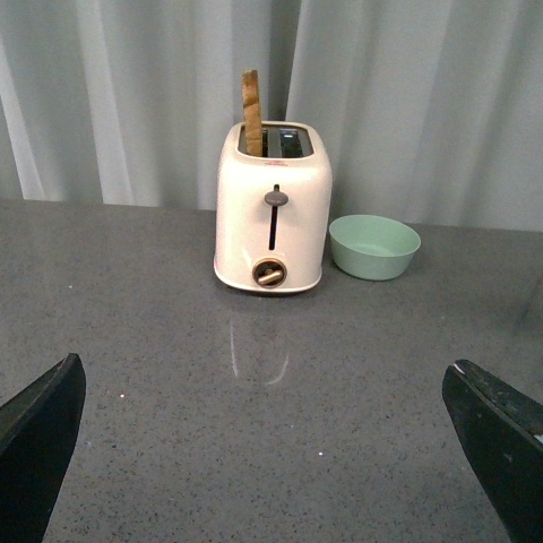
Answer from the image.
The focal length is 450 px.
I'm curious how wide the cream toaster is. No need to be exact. 0.12 meters
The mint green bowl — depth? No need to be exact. 0.67 meters
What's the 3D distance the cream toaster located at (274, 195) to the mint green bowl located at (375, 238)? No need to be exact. 0.27 meters
